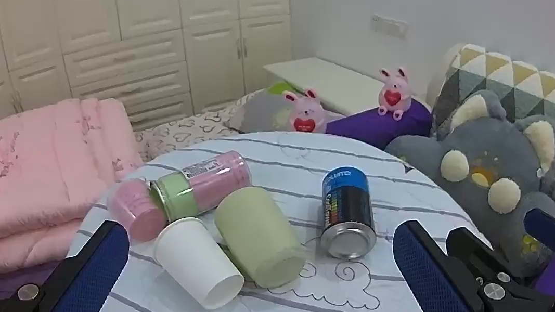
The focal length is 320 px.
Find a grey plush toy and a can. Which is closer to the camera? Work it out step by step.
Grey plush toy: pixel (498, 167), depth ≈ 66.2 cm
Can: pixel (348, 235), depth ≈ 32.4 cm
Compare the depths: 32.4 < 66.2
Closer to the camera: can
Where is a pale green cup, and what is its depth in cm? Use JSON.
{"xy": [261, 240], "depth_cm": 31.7}
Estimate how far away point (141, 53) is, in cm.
186.7
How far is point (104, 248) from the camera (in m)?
0.091
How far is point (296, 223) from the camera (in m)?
0.408
